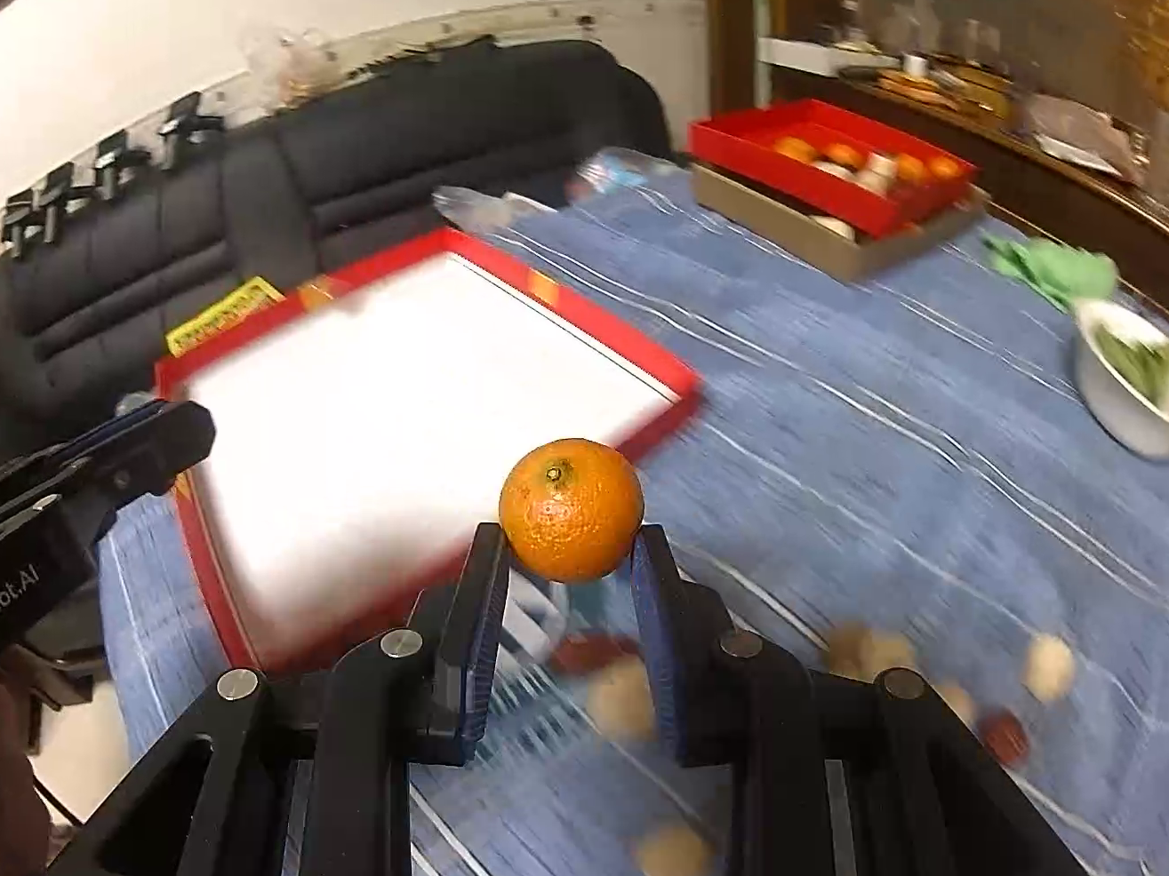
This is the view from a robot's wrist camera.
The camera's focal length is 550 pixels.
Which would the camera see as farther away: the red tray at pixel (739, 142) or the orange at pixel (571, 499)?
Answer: The red tray.
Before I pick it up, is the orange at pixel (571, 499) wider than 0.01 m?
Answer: Yes.
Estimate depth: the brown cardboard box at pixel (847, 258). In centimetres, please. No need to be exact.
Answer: 37 cm.
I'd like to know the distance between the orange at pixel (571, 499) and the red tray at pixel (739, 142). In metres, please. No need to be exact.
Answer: 0.46 m.
